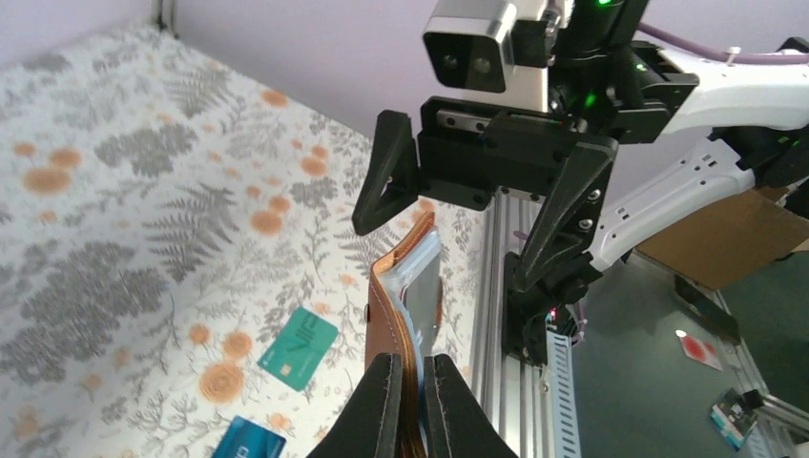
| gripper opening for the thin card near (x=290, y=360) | 2.1in. |
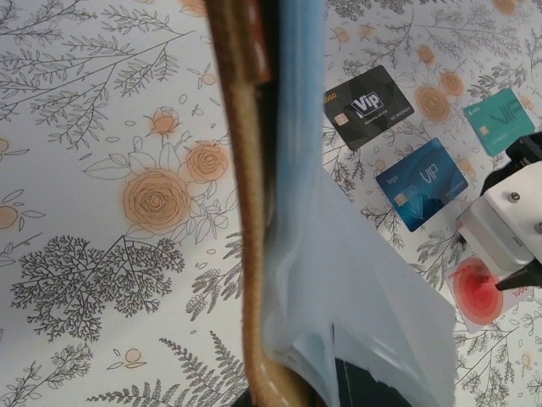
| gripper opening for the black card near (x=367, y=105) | 2.1in. |
